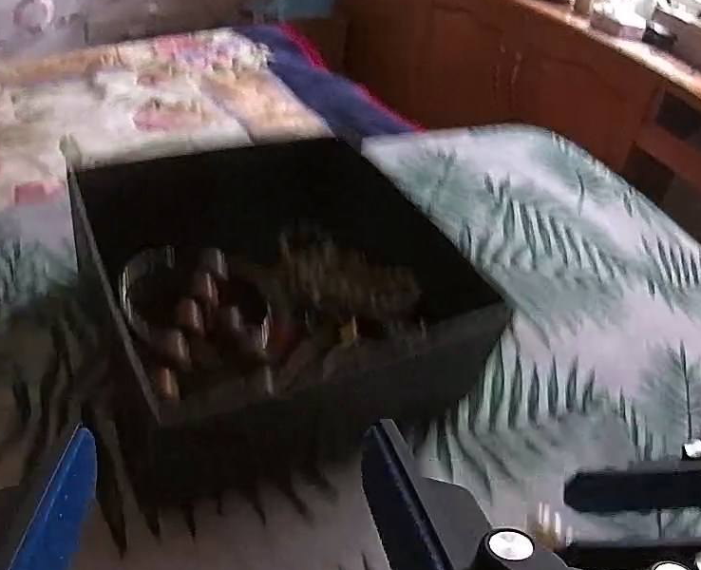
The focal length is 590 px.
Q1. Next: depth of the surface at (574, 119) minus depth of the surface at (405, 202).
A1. 1.089m

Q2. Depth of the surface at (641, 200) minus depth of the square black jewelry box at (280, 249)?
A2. 0.143m

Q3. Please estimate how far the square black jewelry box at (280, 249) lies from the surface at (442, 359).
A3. 0.115m

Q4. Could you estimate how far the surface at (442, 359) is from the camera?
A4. 0.186m

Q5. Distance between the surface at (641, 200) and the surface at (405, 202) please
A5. 0.278m

